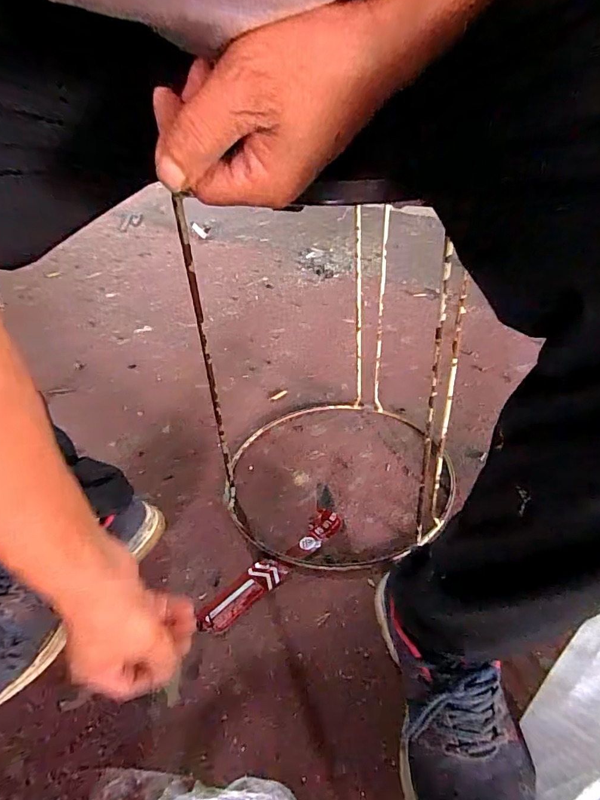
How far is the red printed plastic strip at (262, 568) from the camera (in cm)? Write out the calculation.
Edge pixels: (332, 494), (201, 631)
Physical size ≈ 25.2 cm
Size in pixels = sqrt((332 - 201)^2 + (631 - 494)^2) = 190 px
Focal length ≈ 430 px
Depth = focal length * physical size / size in pixels = 430 * 25.2 / 190 = 57.0 cm
